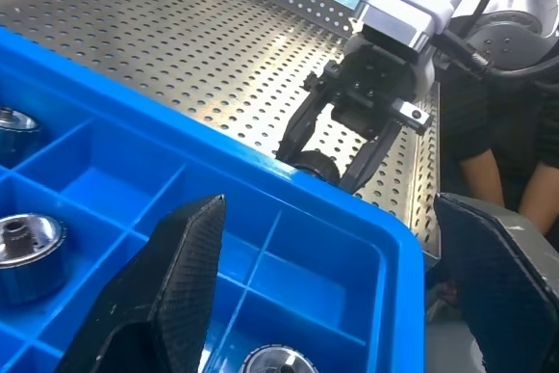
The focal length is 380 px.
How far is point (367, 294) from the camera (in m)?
0.18
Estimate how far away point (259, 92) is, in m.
0.38
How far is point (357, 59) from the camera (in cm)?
22.5
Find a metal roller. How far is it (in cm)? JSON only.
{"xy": [22, 245], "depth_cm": 15.4}
